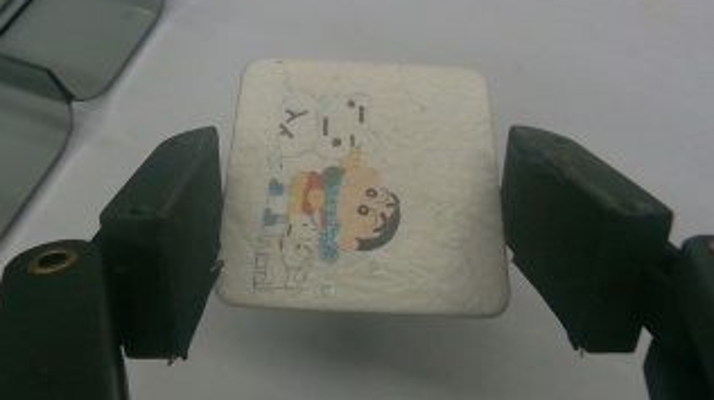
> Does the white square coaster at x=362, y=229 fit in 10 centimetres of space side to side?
Yes
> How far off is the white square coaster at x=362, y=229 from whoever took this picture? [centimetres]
Approximately 8.7 centimetres
